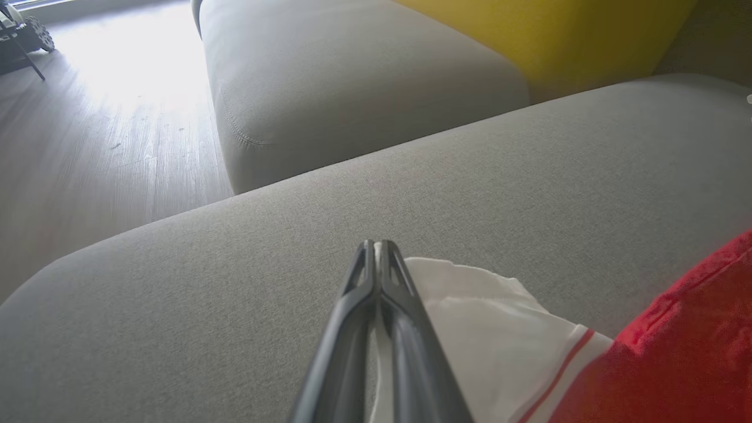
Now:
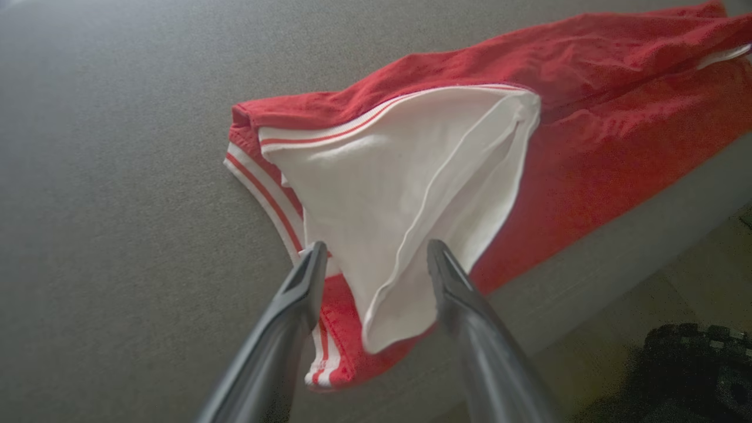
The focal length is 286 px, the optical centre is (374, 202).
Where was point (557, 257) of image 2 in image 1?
out of view
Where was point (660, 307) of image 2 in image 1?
out of view
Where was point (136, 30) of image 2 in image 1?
[196, 388]
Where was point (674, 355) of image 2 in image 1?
out of view
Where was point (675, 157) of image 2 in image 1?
out of view
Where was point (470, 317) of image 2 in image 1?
on the gripper
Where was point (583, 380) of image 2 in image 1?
out of view
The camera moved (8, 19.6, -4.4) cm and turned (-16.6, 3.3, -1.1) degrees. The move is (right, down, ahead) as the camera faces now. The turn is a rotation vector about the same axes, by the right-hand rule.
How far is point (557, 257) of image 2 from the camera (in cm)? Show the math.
Match in image 1: out of view, so can't triangulate
Depth ≈ 18.2 cm
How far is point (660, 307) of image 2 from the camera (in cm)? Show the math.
Match in image 1: out of view, so can't triangulate
Depth ≈ 53.6 cm
